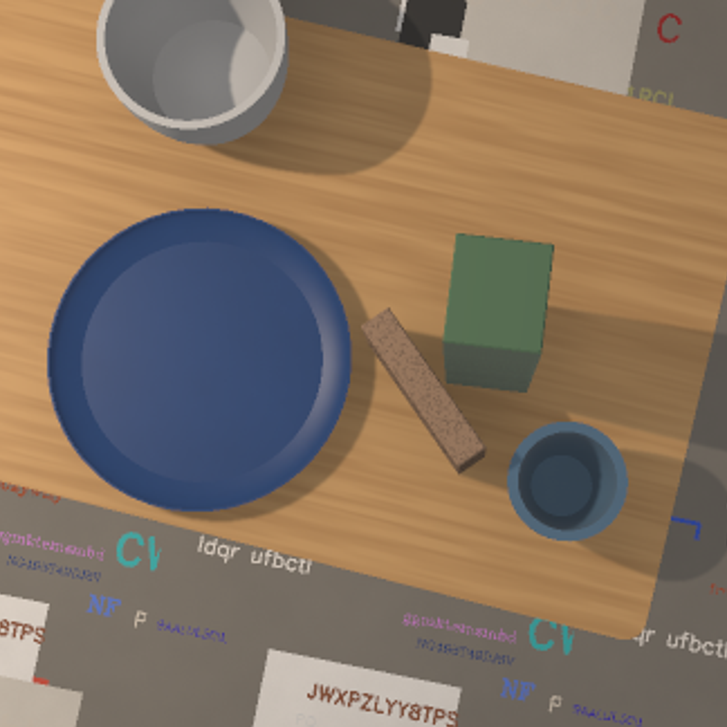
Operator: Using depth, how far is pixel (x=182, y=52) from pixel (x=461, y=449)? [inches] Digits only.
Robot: 10
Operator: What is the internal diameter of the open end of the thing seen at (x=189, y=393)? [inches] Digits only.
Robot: 6
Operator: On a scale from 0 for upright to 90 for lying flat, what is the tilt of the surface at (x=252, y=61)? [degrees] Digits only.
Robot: 89
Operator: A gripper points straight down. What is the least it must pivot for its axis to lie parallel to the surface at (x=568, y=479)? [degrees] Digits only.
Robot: 90
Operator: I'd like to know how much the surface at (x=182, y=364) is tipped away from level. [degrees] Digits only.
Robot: 0
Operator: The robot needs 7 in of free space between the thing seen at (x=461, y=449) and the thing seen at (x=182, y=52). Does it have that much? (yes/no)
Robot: no
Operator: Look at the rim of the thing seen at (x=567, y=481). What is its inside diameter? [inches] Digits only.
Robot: 2
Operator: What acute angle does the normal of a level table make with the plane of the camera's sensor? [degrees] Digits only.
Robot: 81
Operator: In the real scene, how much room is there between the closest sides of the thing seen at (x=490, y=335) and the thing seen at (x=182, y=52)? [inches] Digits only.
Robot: 5
